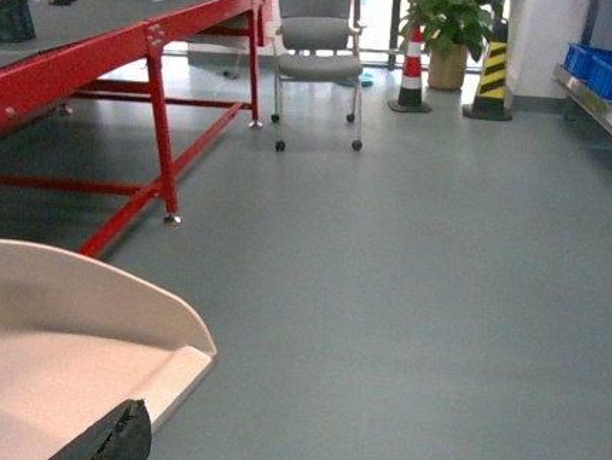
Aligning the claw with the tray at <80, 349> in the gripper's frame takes 15.3cm to the left and 12.1cm down.
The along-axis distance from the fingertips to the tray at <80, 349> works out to 18.5cm.
